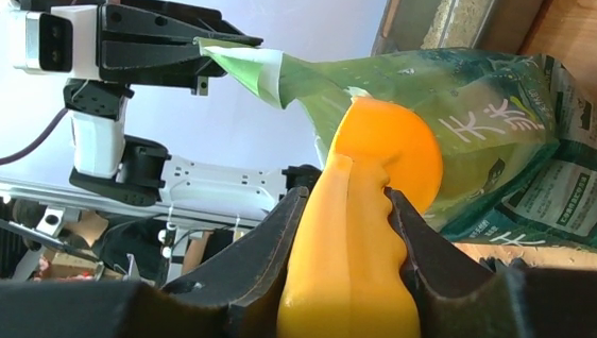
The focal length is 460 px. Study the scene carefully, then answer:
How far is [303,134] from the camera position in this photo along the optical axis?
1.082 m

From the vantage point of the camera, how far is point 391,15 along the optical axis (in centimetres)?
64.8

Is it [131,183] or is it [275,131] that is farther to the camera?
[275,131]

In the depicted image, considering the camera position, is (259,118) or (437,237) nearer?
(437,237)

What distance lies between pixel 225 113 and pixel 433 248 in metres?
0.975

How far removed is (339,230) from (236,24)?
922mm

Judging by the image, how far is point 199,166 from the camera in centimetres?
74.3

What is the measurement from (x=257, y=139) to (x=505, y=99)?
2.762ft

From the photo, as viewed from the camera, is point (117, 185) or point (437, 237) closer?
point (437, 237)

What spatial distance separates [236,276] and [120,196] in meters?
0.677

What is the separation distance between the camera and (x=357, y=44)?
0.991m

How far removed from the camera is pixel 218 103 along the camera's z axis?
1029 millimetres

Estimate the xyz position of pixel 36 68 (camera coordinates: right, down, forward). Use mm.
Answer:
(-191, -74, 351)

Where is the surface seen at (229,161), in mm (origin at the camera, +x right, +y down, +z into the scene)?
(-158, -20, 1096)

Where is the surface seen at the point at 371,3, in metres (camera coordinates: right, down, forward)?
(0.157, -0.355, 0.954)

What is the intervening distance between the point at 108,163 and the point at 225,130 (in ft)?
1.363

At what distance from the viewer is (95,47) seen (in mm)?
376

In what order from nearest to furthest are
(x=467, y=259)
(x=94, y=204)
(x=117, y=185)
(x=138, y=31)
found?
(x=467, y=259) → (x=138, y=31) → (x=117, y=185) → (x=94, y=204)

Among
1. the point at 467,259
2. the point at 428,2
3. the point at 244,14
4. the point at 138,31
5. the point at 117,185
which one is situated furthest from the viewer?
the point at 244,14

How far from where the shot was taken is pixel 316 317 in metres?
0.076

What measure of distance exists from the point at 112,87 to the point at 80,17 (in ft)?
0.468

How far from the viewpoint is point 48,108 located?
99.7 cm

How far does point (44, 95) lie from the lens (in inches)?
38.67
